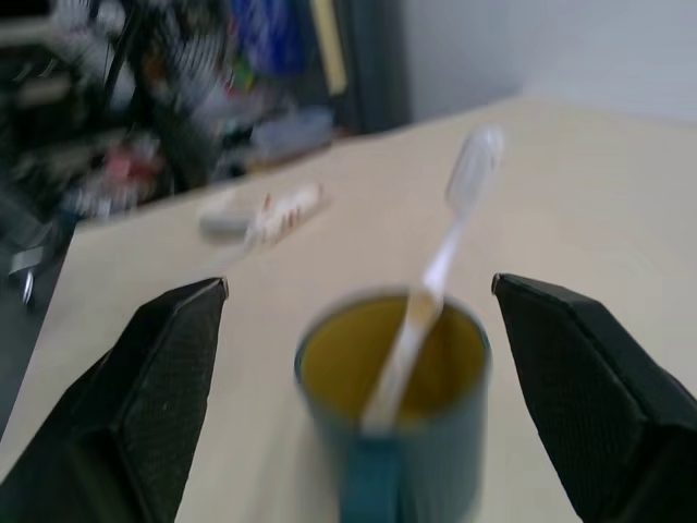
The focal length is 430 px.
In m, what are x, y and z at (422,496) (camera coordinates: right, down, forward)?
(0.030, 0.090, 0.162)

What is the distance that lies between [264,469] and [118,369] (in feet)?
0.624

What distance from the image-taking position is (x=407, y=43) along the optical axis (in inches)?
34.57

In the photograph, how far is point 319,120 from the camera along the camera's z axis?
0.926 metres

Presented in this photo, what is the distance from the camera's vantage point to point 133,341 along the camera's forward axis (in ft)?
0.220

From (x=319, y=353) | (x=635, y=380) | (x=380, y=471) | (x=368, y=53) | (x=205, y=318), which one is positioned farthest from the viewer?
(x=368, y=53)

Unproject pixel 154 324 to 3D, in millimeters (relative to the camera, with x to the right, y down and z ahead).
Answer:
(-31, 10, 71)

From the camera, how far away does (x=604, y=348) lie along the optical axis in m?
0.064

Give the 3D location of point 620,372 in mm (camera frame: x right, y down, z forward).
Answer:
(40, 16, 61)

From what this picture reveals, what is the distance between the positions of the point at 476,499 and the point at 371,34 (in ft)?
2.739

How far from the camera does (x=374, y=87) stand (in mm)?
850

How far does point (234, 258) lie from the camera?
1.459 ft

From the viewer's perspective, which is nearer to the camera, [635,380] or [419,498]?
[635,380]

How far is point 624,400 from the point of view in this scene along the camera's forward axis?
0.059 metres

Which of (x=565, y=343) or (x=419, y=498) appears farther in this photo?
(x=419, y=498)

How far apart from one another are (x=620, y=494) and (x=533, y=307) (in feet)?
0.110

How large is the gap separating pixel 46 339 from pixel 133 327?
0.392 metres

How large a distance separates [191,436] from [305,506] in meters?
0.157

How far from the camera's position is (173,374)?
0.231 feet

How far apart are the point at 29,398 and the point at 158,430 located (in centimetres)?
33.4

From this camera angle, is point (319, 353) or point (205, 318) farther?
point (319, 353)

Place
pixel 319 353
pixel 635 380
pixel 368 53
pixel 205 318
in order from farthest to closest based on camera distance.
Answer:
pixel 368 53 > pixel 319 353 > pixel 205 318 > pixel 635 380

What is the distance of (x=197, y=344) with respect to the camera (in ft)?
0.270
